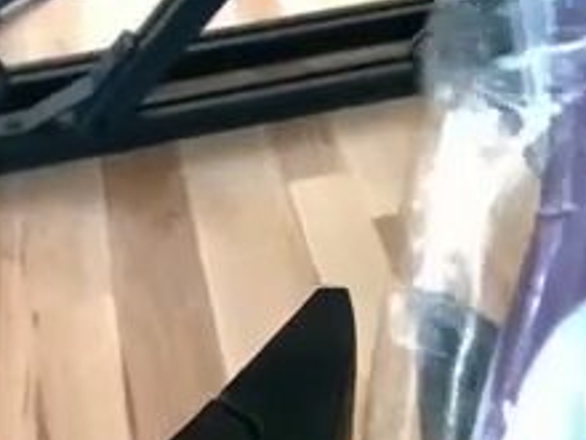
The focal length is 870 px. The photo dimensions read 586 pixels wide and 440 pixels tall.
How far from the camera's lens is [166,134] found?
489 mm

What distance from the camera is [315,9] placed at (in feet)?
1.858

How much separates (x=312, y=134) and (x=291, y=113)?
20 mm

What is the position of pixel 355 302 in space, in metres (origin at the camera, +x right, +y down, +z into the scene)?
(0.029, 0.038, 0.405)

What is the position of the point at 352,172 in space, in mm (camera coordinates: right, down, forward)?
(32, -26, 466)

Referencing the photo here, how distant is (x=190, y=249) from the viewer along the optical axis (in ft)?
1.426

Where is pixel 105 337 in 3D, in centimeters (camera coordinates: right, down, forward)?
(-8.6, 5.3, 39.9)

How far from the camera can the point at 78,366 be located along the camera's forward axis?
0.389m

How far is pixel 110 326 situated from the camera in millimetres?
404

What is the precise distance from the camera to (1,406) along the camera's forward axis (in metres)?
0.377

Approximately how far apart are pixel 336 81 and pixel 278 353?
0.420 m

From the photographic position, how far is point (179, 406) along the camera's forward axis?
14.62 inches

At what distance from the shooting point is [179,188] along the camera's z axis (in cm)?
46.7

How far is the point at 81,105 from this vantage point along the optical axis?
469 mm
